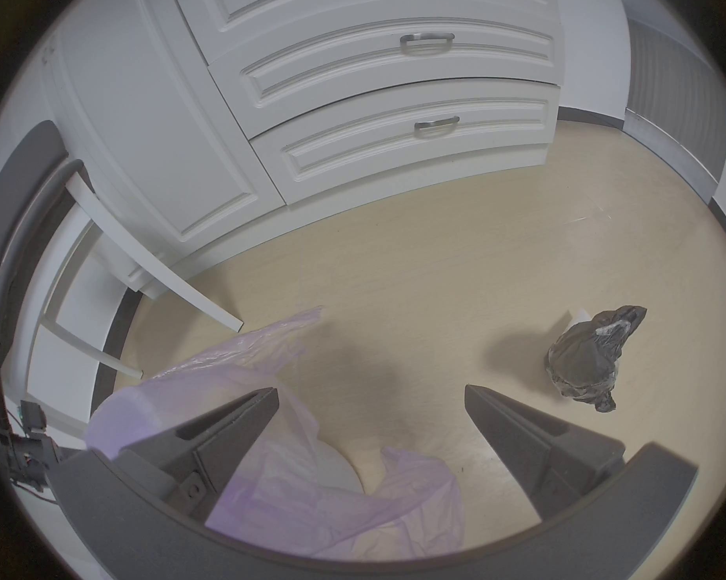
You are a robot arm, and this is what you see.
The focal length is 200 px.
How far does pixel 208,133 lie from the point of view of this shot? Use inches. 11.4 inches
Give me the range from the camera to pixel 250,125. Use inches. 12.0 inches
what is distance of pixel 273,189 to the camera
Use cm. 43.8 centimetres
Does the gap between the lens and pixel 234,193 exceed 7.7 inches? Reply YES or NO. YES
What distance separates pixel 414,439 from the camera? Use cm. 22.2 centimetres
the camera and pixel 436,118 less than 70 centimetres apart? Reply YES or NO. YES
